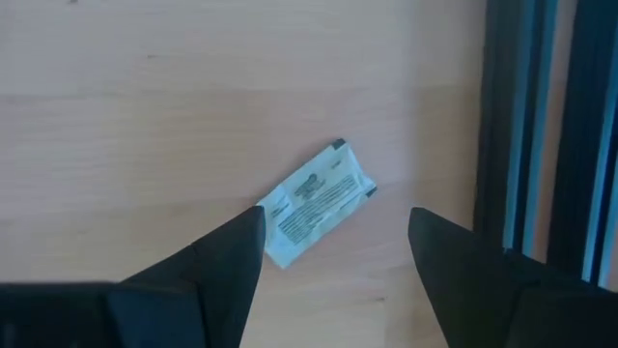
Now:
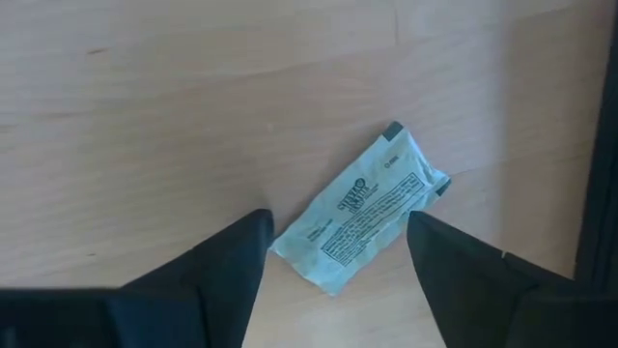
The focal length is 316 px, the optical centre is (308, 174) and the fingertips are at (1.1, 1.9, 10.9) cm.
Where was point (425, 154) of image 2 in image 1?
[359, 164]
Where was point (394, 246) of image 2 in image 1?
[333, 232]
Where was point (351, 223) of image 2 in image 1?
[303, 209]
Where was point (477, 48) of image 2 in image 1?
[395, 101]
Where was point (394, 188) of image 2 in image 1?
[337, 184]
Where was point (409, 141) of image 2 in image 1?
[349, 153]
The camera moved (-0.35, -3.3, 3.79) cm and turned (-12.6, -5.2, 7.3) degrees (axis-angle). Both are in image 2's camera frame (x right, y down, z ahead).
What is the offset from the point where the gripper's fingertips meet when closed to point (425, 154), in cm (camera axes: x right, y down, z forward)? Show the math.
Same point in image 1: (359, 164)
Lens distortion: small
Corrected for the turn = (359, 164) rotated by (12.6, 5.2, -7.3) degrees = (385, 83)
Shift in y = 83 - 154 = -71 px
Pixels from centre = 83 - 174 = -91 px
Depth = (focal length * move down - pixels from centre * move ahead) / shift = (316 * (-3.3) - (-91) * 3.79) / (-71) = (-1042.8 - (-344.89)) / (-71) = -697.91 / (-71) = 9.8 cm
Right of the camera = (x - centre x) * depth / focal length = (425 - 308) * 9.8 / 316 = 3.6 cm
Down from the camera = (y - centre y) * depth / focal length = (154 - 174) * 9.8 / 316 = -0.6 cm
From the fingertips = (right, down, depth) - fingertips = (3.6, -0.6, 9.8) - (1.1, 1.9, 10.9) = (2.5, -2.5, -1.1) cm
Is that point where the fingertips would close? no
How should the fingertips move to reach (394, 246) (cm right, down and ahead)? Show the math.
Same point in image 1: (333, 232)
Lens distortion: small
Corrected for the turn = (333, 232) rotated by (12.6, 5.2, -7.3) degrees = (364, 157)
Shift in y = 157 - 246 = -89 px
Pixels from centre = 157 - 174 = -17 px
Depth = (focal length * move down - pixels from centre * move ahead) / shift = (316 * (-3.3) - (-17) * 3.79) / (-89) = (-1042.8 - (-64.43)) / (-89) = -978.37 / (-89) = 11.0 cm
Right of the camera = (x - centre x) * depth / focal length = (394 - 308) * 11.0 / 316 = 3.0 cm
Down from the camera = (y - centre y) * depth / focal length = (246 - 174) * 11.0 / 316 = 2.5 cm
From the fingertips = (right, down, depth) - fingertips = (3.0, 2.5, 11.0) - (1.1, 1.9, 10.9) = (1.9, 0.6, 0.1) cm
Is that point where the fingertips would close? yes
